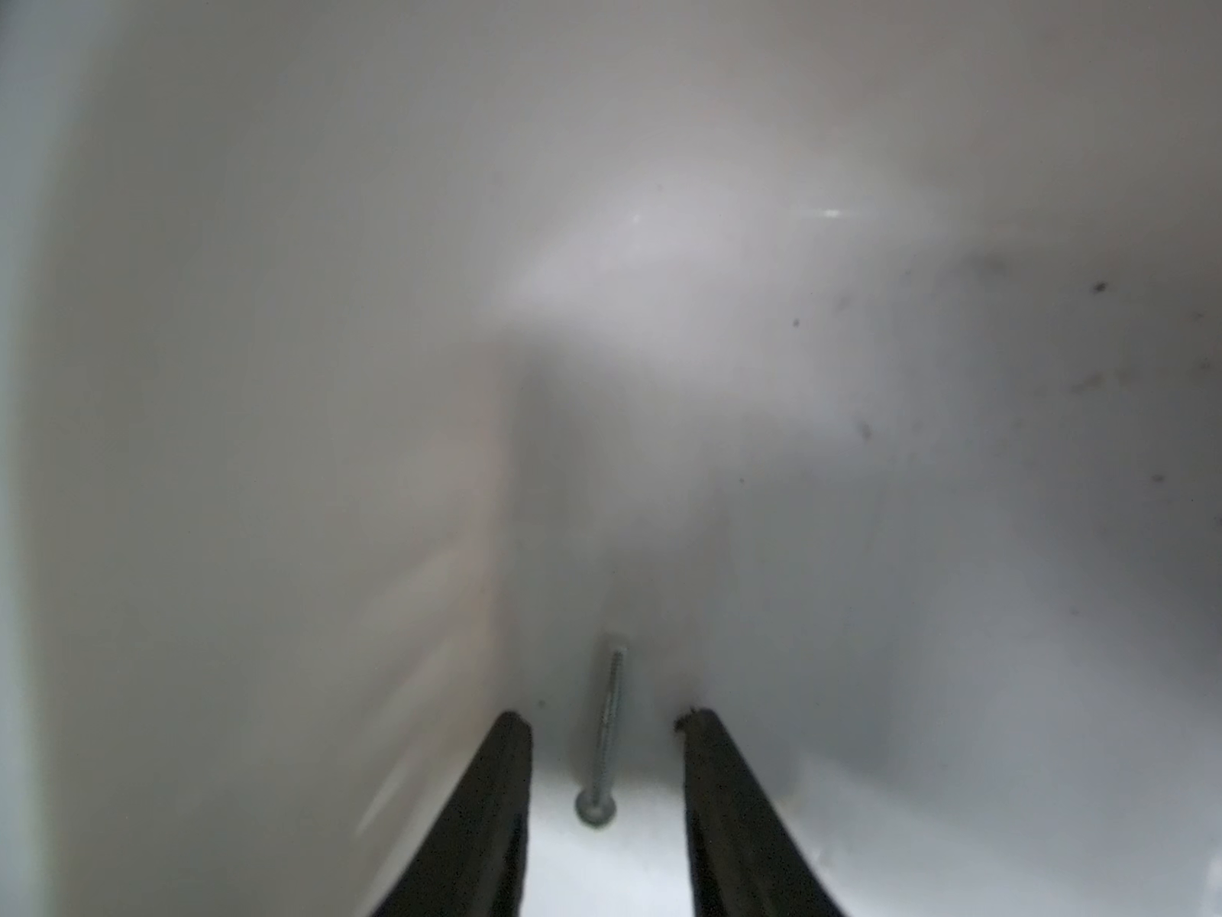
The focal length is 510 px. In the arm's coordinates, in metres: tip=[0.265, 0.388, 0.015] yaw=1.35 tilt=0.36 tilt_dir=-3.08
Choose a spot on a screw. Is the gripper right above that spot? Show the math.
Screw: pixel (592, 804)
Where the gripper would land: (580, 733)
Error right in the picture ≈ 0.002 m
Error up in the picture ≈ -0.014 m
Picture right, in the arm's axes = (cos(yaw), sin(yaw)) = (cos(1.35), sin(1.35)) = (0.219, 0.976)
Picture up, in the arm's axes = (-sin(yaw), cos(yaw)) = (-0.976, 0.219)
Move = error right · picture right + error up · picture up = 0.002 · (0.219, 0.976) + (-0.014) · (-0.976, 0.219) = (0.014, -0.001) m
Goal = tip + move = (0.265, 0.388) + (0.014, -0.001) = (0.279, 0.387) m
Distance to move = √(0.014² + (-0.001)²) = 0.014 m
Lined up (within 0.02 m)? 0.014 < 0.02, so yes
